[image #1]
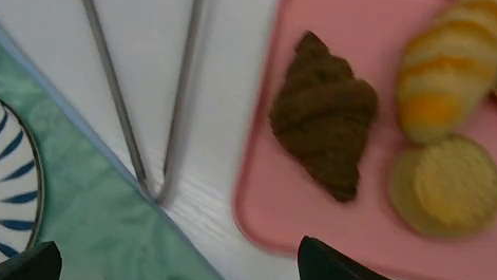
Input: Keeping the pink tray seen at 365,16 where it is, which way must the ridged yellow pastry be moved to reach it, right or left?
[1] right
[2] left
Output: [2]
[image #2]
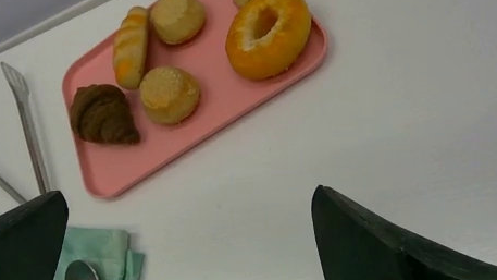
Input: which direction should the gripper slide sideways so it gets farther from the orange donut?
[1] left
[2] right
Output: [1]
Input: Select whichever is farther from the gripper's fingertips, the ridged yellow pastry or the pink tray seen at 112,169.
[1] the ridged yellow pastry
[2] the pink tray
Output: [2]
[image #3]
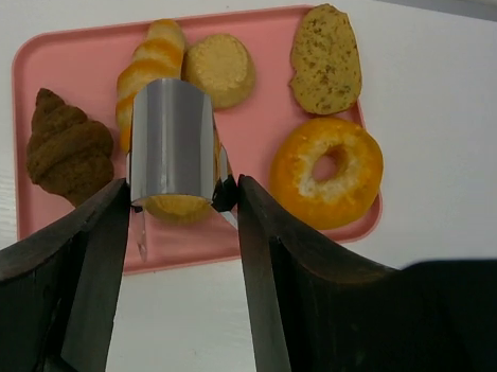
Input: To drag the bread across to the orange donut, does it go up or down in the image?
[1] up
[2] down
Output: [2]
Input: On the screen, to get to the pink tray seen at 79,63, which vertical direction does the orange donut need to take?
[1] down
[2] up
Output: [2]
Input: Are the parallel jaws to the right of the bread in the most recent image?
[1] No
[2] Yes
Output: [1]
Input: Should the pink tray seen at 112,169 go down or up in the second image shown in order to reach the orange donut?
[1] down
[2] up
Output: [2]
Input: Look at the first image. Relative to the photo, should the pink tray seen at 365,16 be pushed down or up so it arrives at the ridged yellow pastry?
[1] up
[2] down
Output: [2]
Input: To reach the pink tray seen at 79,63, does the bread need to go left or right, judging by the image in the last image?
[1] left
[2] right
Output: [1]
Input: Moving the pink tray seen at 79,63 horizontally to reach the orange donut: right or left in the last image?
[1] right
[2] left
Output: [1]
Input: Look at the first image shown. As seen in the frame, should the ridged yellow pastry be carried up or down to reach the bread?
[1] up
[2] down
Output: [2]
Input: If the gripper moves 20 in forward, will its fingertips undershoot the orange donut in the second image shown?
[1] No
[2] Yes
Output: [1]
